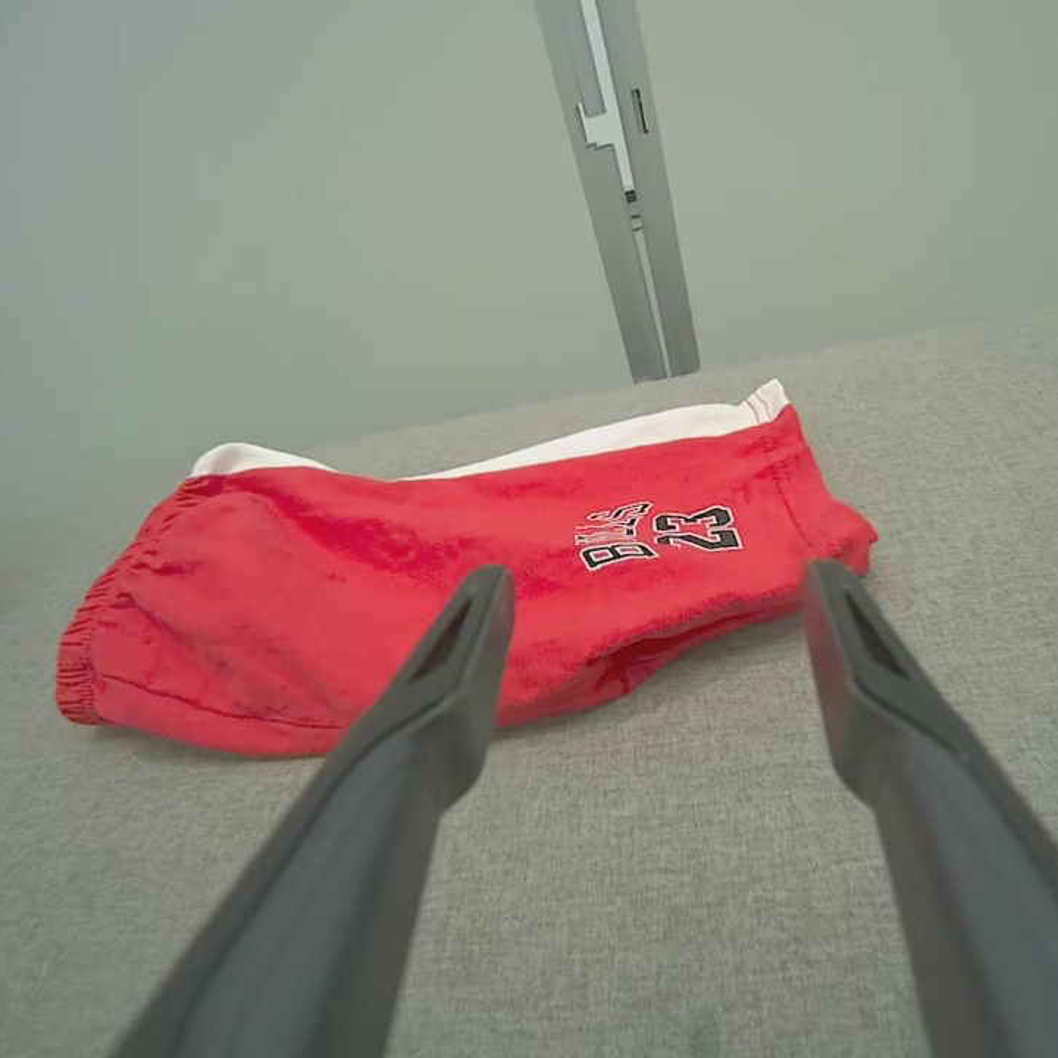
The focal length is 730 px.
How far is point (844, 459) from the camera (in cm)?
31.9
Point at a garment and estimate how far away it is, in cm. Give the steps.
Location: (654, 519)
Edges: (72, 621), (872, 529)
Span in the image = sqrt((872 - 72)^2 + (621 - 529)^2) = 805 px
Actual span: about 29.6 cm
Depth = focal length * actual span / span in the image = 730 * 29.6 / 805 = 26.8 cm
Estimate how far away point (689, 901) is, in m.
0.182
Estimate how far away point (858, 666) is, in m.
0.085
